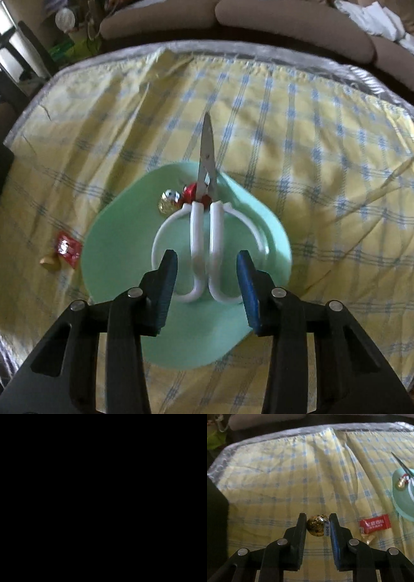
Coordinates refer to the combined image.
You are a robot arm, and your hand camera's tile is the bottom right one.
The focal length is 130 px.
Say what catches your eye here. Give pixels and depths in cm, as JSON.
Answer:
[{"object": "gold foil ball", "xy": [317, 525], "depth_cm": 11.9}]

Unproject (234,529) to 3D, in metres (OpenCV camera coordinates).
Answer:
(-0.143, 0.063, 0.215)

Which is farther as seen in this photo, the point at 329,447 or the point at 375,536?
the point at 329,447

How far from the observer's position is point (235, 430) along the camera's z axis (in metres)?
0.832

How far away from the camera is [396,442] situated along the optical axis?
0.316 metres

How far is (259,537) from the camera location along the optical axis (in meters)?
0.202

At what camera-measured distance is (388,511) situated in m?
0.198

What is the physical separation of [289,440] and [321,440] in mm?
100

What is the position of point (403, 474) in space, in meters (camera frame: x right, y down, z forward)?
(0.191, -0.042, 0.219)

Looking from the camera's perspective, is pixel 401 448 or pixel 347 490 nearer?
pixel 347 490

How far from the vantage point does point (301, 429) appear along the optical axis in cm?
41.1

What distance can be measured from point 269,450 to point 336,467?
0.202 metres

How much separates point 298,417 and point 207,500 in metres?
0.830

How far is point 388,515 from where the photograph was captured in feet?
0.611

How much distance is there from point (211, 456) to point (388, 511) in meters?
1.516

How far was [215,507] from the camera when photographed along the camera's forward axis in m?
0.194

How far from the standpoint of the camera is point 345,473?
0.259 m

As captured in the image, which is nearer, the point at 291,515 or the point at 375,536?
the point at 375,536
